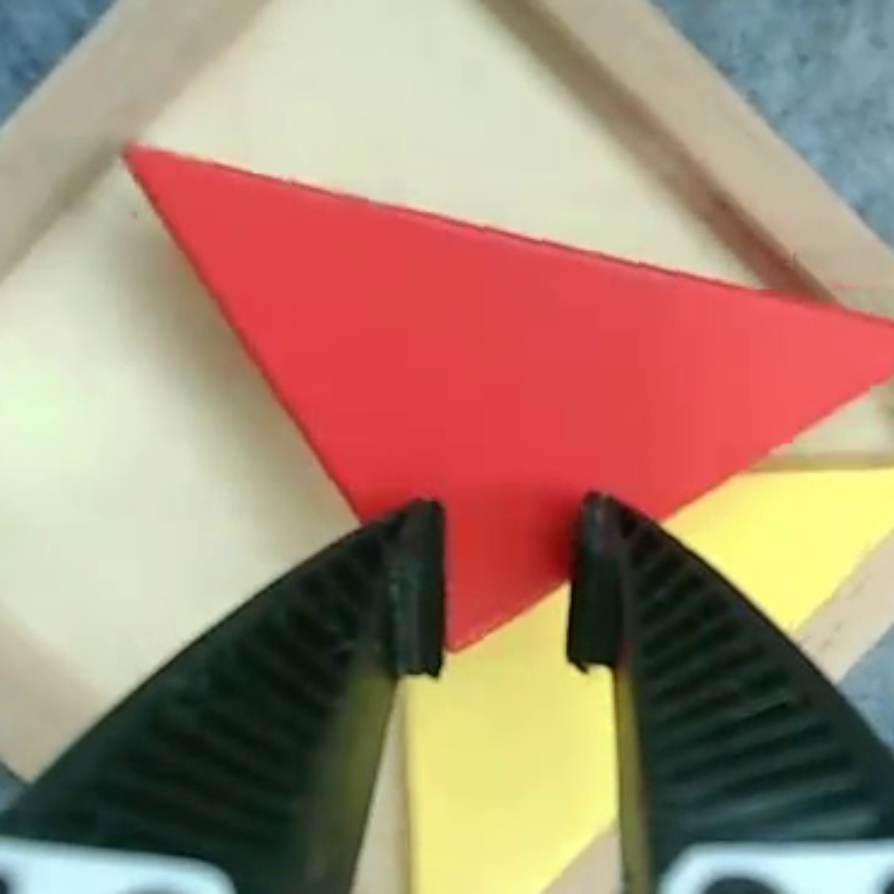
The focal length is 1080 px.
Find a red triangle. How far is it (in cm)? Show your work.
Pixel: (480, 369)
Edges: (448, 609), (533, 242)
Apparent size = √((533 − 448)² + (609 − 242)²) = 377 px
Real size ≈ 4.3 cm
Distance = focal length × real size ÷ apparent size = 1080 × 4.3 ÷ 377 = 12.3 cm
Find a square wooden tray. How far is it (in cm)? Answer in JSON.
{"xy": [20, 466], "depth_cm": 13.6}
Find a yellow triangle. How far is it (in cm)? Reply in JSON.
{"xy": [509, 738], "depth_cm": 13.5}
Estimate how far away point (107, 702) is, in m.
0.138
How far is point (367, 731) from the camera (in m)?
0.099
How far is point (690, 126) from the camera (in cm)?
13.1
